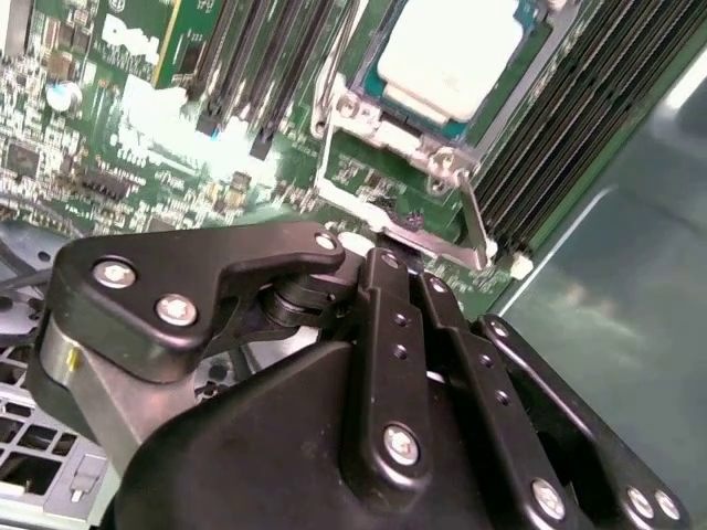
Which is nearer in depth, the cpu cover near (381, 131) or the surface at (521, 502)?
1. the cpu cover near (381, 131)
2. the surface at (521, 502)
2. the surface at (521, 502)
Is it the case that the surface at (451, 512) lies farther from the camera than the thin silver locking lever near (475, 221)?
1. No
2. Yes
1. No
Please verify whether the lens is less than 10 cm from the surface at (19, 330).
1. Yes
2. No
2. No
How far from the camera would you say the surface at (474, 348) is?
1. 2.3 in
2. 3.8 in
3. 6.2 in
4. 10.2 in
2. 3.8 in
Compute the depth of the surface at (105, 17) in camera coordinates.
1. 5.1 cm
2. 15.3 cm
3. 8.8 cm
2. 15.3 cm
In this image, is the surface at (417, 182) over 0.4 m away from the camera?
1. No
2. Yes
1. No
